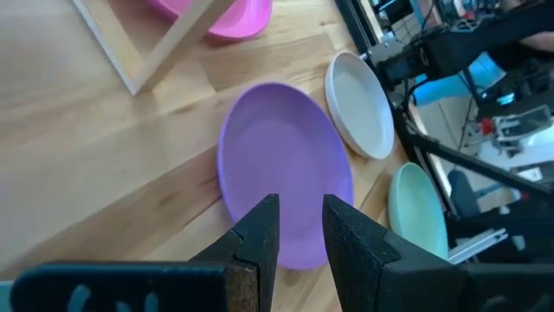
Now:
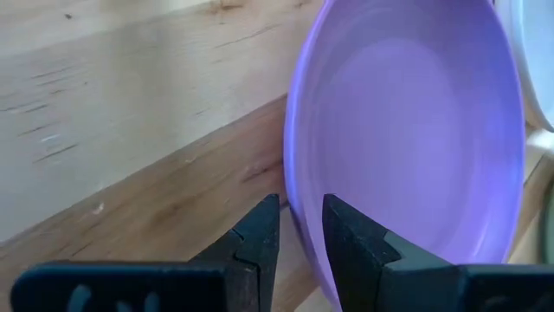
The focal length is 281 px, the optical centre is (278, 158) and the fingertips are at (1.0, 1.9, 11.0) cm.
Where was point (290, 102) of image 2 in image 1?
[217, 148]
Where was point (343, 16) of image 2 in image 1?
[244, 107]
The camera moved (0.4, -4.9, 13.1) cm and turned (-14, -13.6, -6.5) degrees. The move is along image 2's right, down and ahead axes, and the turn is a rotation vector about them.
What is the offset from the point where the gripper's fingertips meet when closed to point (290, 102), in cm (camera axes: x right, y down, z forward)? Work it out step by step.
Same point in image 1: (217, 148)
Lens distortion: small
Without the rotation = (217, 148) rotated by (14, 13.6, 6.5) degrees = (289, 75)
Parallax in y = 75 - 102 = -27 px
Pixels from centre = 75 - 158 = -83 px
Depth = (focal length * move down - pixels from centre * move ahead) / parallax = (281 * (-4.9) - (-83) * 13.1) / (-27) = (-1376.9 - (-1087.3)) / (-27) = -289.6 / (-27) = 10.7 cm
Right of the camera = (x - centre x) * depth / focal length = (290 - 278) * 10.7 / 281 = 0.5 cm
Down from the camera = (y - centre y) * depth / focal length = (102 - 158) * 10.7 / 281 = -2.1 cm
From the fingertips = (right, down, depth) - fingertips = (0.5, -2.1, 10.7) - (1.0, 1.9, 11.0) = (-0.5, -4.0, -0.3) cm
Between the fingers? no
